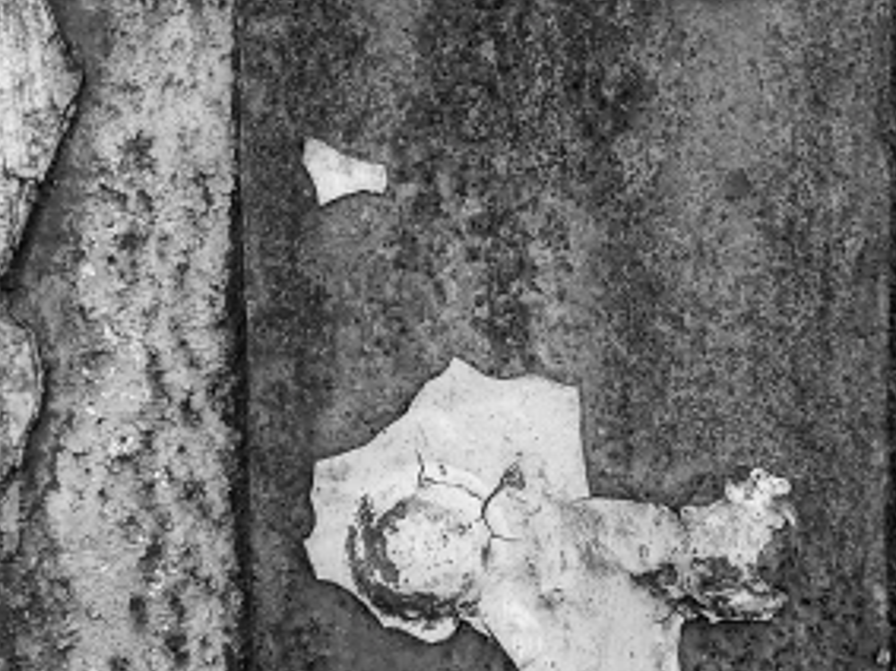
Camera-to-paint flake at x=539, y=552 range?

About 40.1 centimeters

